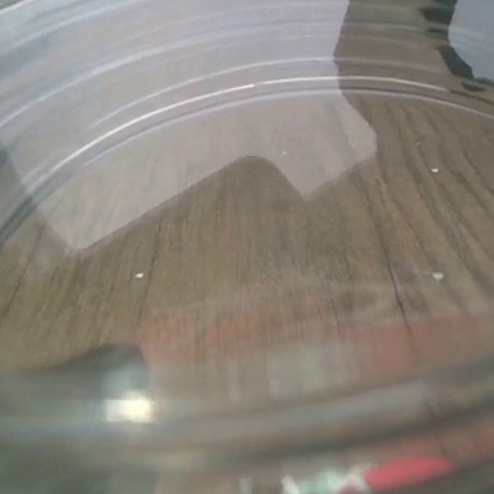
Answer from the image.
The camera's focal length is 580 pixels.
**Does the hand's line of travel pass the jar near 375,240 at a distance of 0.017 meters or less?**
no

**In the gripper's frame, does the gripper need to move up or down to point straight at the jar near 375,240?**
down

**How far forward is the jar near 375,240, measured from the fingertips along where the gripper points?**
0.118 meters

